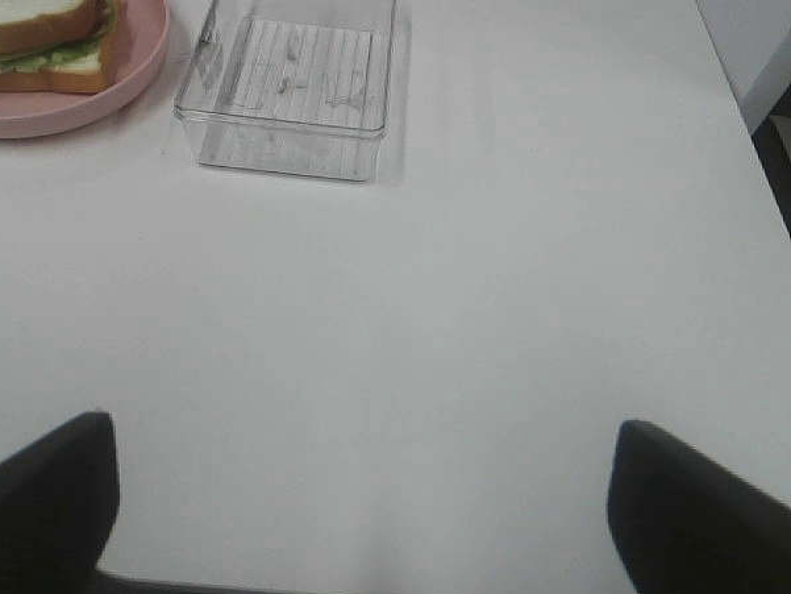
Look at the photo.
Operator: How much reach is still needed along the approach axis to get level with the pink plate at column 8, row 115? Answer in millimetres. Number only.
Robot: 366
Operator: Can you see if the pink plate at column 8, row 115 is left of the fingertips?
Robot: yes
